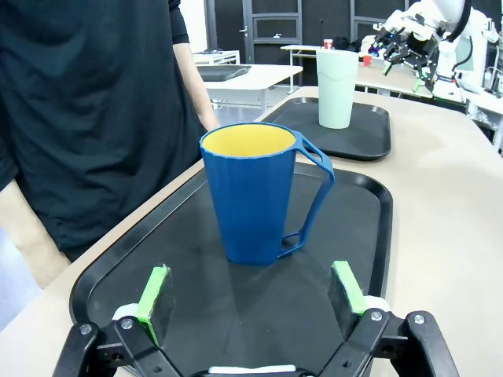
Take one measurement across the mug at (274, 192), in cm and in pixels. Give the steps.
Actual size ≈ 12.7 cm
Opposite edges: (258, 123), (288, 253)
Size in pixels = √((288 - 258)² + (253 - 123)²) = 133 px
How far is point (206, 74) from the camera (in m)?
1.15
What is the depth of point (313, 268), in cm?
25.7
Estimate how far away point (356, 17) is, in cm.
372.5
